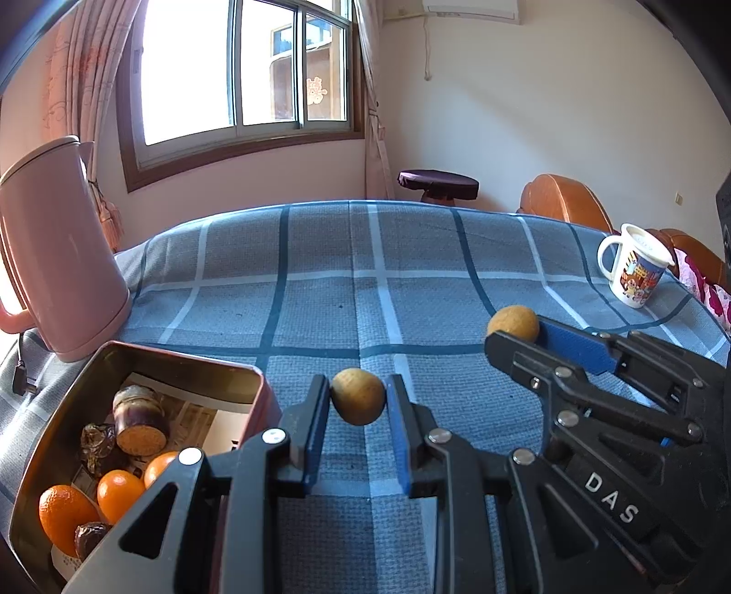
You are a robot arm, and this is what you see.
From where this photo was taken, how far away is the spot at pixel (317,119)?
about 154.1 centimetres
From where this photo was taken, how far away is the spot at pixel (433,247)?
about 30.1 centimetres
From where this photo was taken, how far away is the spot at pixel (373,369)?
about 19.5 centimetres
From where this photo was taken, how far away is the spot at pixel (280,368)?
about 19.7 centimetres
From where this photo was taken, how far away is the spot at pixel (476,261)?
about 29.9 centimetres
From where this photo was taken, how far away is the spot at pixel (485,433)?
about 15.0 centimetres
